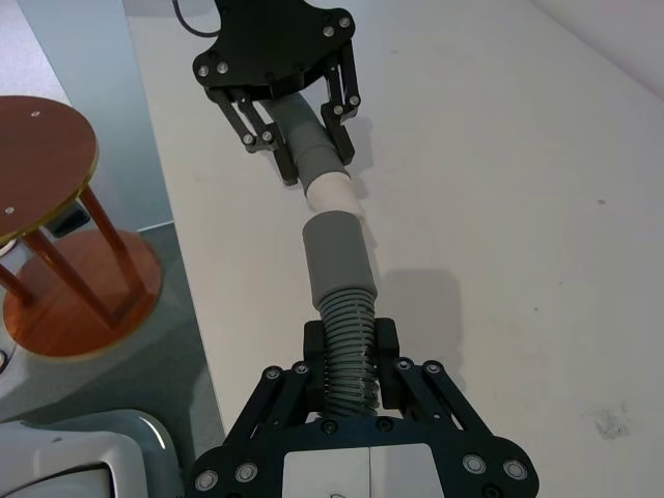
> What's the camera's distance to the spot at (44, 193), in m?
About 0.661 m from the camera.
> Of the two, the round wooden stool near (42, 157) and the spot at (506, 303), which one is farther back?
The farther one is the round wooden stool near (42, 157).
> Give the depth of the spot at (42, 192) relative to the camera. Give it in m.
Its depth is about 0.662 m.
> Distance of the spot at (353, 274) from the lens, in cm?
It's about 16.2 cm away.
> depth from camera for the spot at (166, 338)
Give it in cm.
Roughly 96.6 cm from the viewpoint.
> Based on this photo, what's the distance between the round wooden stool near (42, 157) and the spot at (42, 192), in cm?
Best guess: 8.3 cm.
